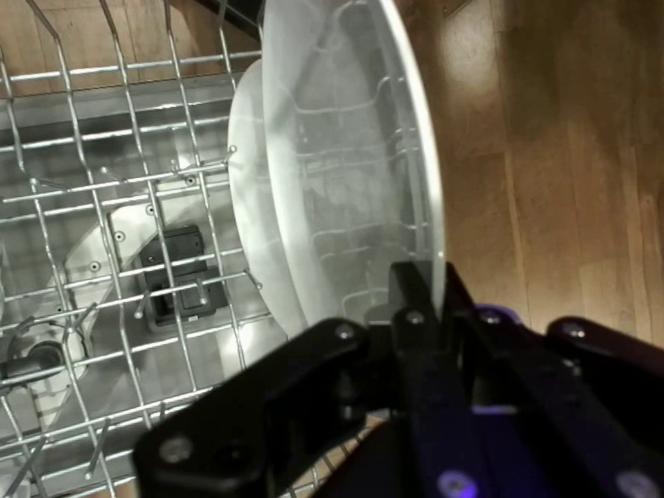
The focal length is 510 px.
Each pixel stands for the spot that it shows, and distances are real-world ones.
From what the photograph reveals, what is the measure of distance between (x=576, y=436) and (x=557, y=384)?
0.053 feet

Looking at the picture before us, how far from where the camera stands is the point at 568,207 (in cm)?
118.7

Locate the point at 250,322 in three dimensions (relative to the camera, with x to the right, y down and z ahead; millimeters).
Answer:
(-67, 61, 419)

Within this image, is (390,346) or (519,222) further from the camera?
(519,222)

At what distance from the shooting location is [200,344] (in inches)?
16.56

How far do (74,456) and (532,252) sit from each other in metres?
1.03

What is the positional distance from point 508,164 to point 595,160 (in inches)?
9.05

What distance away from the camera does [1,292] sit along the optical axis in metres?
0.30

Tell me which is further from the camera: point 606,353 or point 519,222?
point 519,222

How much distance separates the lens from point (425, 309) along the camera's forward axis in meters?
0.13

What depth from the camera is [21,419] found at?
1.350 ft

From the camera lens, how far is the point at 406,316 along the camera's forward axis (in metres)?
0.13

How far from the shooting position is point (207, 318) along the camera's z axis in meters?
0.43

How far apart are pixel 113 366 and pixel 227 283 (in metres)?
0.11

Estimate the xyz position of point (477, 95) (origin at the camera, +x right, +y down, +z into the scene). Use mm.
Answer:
(319, -337, 1108)

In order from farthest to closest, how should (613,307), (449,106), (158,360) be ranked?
(613,307), (449,106), (158,360)

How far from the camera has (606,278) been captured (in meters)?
1.23
